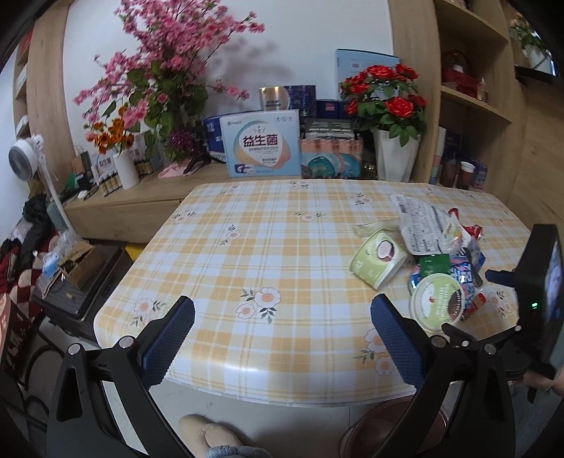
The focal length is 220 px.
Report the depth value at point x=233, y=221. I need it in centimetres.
Roughly 49.0 centimetres.
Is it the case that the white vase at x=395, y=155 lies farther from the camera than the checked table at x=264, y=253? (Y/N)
Y
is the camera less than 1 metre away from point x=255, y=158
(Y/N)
Y
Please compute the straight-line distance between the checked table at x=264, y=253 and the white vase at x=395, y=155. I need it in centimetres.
It's about 54.2 centimetres.
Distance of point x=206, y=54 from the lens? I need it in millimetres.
Roughly 709 millimetres.
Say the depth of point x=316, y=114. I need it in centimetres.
That's 73.2 centimetres.
